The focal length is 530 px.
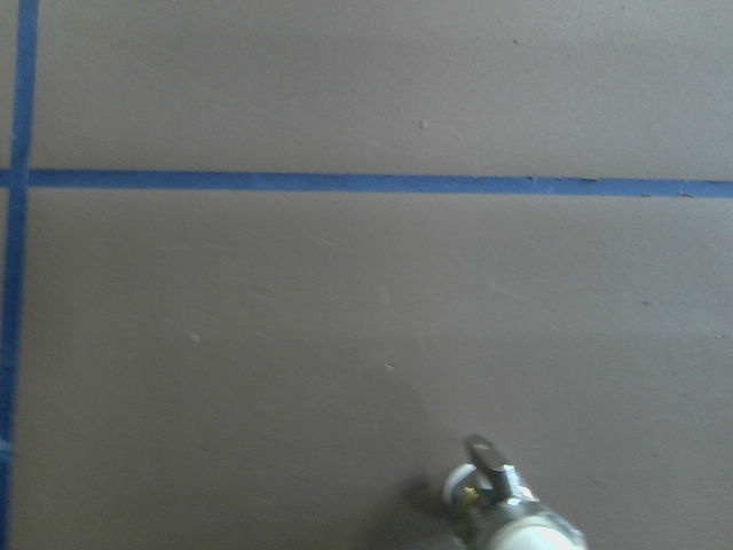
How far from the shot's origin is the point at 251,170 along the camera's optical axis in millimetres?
281

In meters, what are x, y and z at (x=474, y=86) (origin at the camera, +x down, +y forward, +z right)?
(-0.106, 0.294, 0.059)

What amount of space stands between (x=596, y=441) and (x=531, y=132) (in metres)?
0.171

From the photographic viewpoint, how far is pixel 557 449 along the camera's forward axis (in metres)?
0.283

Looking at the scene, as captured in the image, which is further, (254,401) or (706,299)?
(706,299)

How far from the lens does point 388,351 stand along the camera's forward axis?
0.917 feet

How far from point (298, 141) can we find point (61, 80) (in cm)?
12.6

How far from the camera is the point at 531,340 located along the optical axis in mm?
286

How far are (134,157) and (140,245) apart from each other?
0.046m

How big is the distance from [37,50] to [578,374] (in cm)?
33.3

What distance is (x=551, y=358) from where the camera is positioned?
0.286 m

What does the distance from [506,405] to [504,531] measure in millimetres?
86

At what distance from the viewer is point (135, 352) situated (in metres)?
0.269

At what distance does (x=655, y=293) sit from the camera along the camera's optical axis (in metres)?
0.294

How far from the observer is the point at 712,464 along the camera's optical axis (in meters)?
0.289

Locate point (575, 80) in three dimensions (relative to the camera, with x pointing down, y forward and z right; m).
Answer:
(-0.111, 0.299, 0.117)

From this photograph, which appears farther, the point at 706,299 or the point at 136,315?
the point at 706,299

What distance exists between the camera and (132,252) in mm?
273

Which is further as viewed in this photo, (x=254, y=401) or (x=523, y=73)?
(x=523, y=73)

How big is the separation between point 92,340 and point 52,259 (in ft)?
0.151

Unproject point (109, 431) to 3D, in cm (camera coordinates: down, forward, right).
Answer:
(7.6, 26.6, -12.9)
